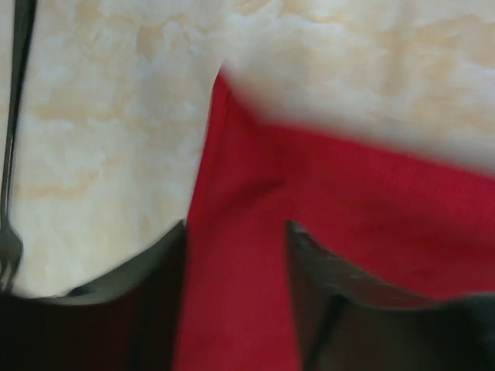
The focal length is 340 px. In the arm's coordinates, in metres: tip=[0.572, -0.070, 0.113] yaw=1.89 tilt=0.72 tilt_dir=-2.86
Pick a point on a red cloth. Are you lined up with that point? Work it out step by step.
Red cloth: at (451, 231)
Where the gripper would land if it went straight down: (232, 199)
Offset right in the image ~ 0.137 m
Offset up in the image ~ -0.018 m
Image right, in the arm's axes = (cos(yaw), sin(yaw)) = (cos(1.89), sin(1.89)) = (-0.314, 0.949)
Image up, in the arm's axes = (-sin(yaw), cos(yaw)) = (-0.949, -0.314)
Move = offset right * image right + offset up * image up = 0.137 * (-0.314, 0.949) + (-0.018) * (-0.949, -0.314) = (-0.026, 0.136) m
New position = tip + move = (0.572, -0.070) + (-0.026, 0.136) = (0.546, 0.066) m
Distance to move = sqrt((-0.026)**2 + 0.136**2) = 0.138 m
Lined up (within 0.02 m)? 0.138 >= 0.02, so no
